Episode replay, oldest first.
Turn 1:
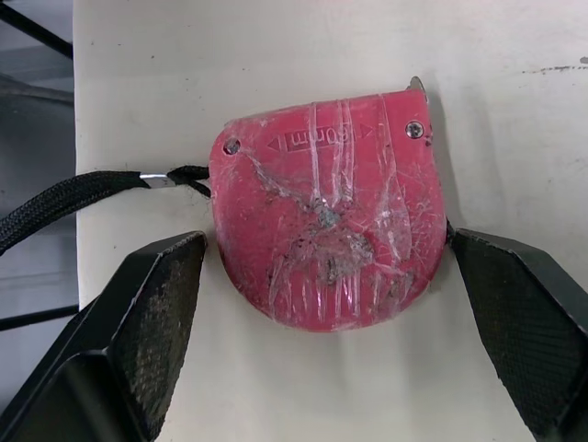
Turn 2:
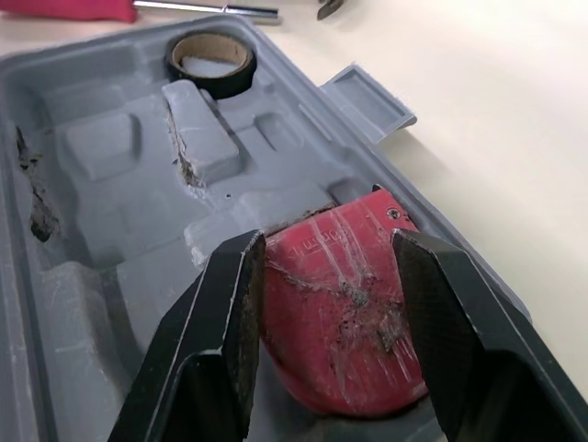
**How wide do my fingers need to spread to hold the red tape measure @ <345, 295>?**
3.7 centimeters.

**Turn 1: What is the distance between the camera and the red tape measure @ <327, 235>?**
8.6 centimeters.

